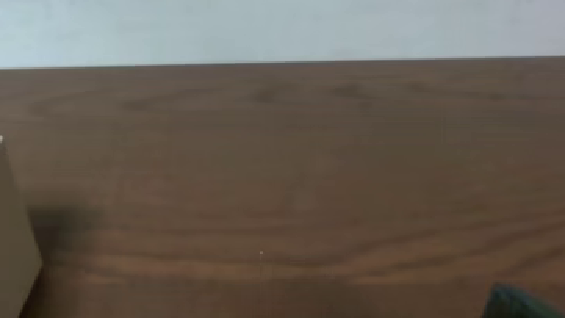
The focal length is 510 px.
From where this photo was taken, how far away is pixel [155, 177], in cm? 41.4 centimeters
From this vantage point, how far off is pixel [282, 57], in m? 0.601 meters
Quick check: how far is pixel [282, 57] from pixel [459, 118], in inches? 8.3 inches
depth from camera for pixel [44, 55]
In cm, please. 58.3 centimeters
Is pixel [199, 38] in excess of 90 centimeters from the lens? no
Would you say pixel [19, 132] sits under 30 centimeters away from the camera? no
